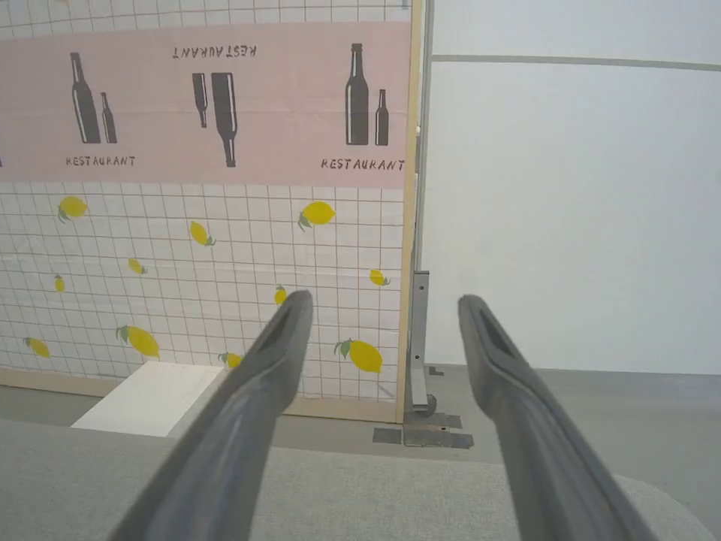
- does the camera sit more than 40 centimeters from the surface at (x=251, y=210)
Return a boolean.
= True
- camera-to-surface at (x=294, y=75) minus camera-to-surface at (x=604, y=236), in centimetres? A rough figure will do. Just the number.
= -18
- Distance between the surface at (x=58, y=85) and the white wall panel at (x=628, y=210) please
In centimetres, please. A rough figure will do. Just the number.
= 135
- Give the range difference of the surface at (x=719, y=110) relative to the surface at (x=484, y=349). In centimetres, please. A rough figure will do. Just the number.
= 71
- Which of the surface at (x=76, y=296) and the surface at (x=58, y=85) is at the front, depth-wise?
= surface at (x=58, y=85)
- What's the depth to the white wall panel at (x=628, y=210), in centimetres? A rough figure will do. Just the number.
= 89
